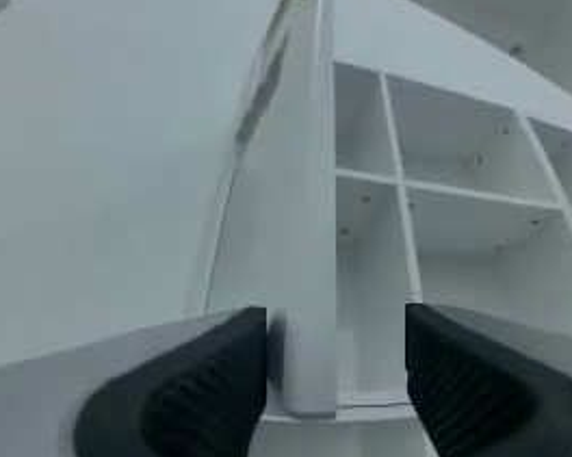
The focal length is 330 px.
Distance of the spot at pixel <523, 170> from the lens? 67.2 cm.
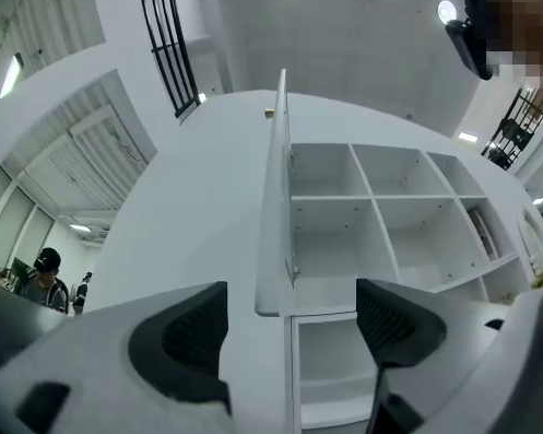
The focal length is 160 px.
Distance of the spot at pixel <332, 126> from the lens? 120.8 cm.
